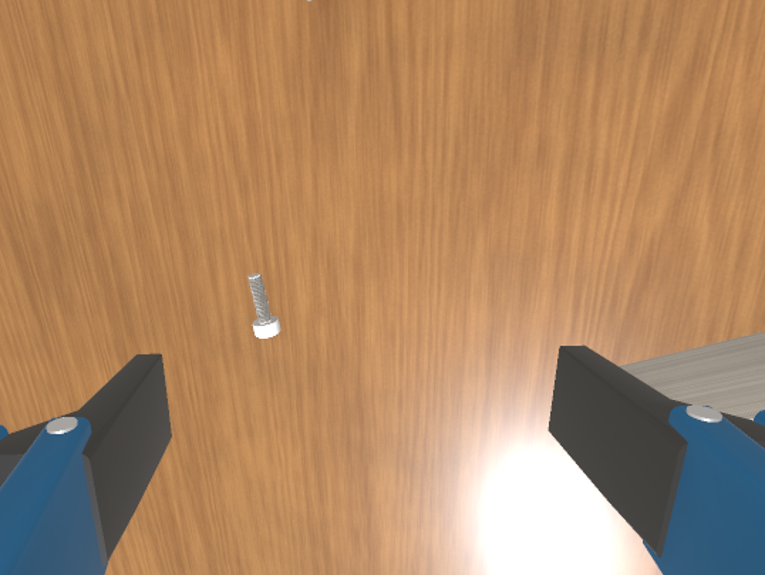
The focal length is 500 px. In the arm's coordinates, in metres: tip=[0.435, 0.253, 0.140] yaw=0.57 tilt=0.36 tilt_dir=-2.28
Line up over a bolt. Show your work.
Bolt: at (265, 316)
Where the gripper would land: (400, 308)
Error right in the image ≈ -0.047 m
Error up in the image ≈ -0.007 m
Image right, in the arm's axes = (cos(yaw), sin(yaw)) = (cos(0.57), sin(0.57)) = (0.842, 0.540)
Image up, in the arm's axes = (-sin(yaw), cos(yaw)) = (-0.540, 0.842)
Move = error right × image right + error up × image up = -0.047 × (0.842, 0.540) + (-0.007) × (-0.540, 0.842) = (-0.036, -0.031) m
New position = tip + move = (0.435, 0.253) + (-0.036, -0.031) = (0.399, 0.222) m
Length of the move = √((-0.036)² + (-0.031)²) = 0.048 m
Lined up to begin with (within 0.02 m)? 0.048 ≥ 0.02, so no
